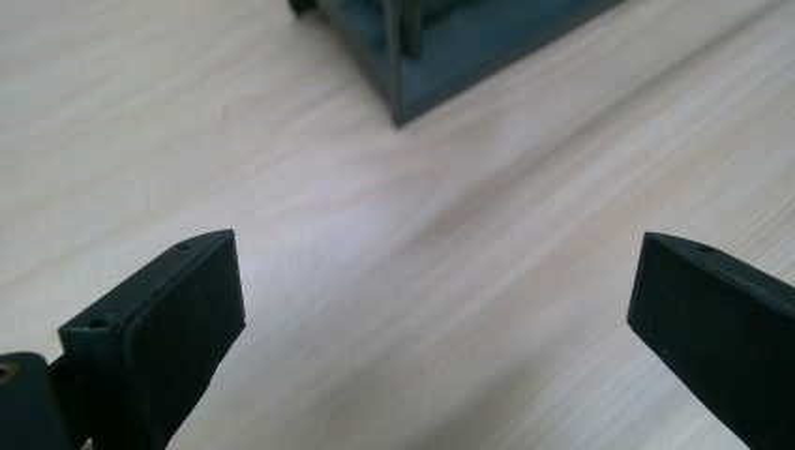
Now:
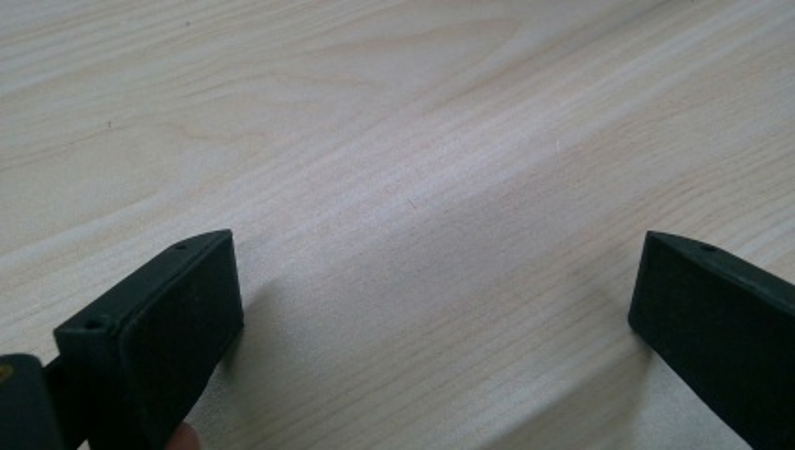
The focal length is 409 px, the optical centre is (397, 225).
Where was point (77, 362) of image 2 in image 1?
on the gripper
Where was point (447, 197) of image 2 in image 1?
[384, 364]
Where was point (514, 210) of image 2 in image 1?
[442, 371]
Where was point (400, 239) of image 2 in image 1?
[346, 410]
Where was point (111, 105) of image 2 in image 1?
[85, 296]
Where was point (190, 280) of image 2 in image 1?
on the gripper
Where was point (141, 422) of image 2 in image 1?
on the gripper
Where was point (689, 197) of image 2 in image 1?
[587, 342]
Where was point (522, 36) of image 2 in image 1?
[444, 189]
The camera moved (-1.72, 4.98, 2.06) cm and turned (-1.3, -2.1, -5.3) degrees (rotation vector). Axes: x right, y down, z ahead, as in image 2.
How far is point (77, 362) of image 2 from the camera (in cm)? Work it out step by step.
Same point in image 1: it moves with the camera, so can't triangulate
Depth by eye ≈ 5.4 cm
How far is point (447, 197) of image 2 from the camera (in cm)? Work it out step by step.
Same point in image 1: (384, 364)
Lens distortion: small
With the camera's turn undone = (384, 364) rotated by (1.3, 2.1, 5.3) degrees = (387, 353)
Disparity in y = 353 - 197 = 156 px
Pixels from centre = 353 - 225 = 128 px
Depth = (focal length × move down - pixels from centre × move ahead) / disparity = (409 × 4.98 - 128 × 2.06) / 156 = (2036.82 - 263.68) / 156 = 1773.14 / 156 = 11.4 cm
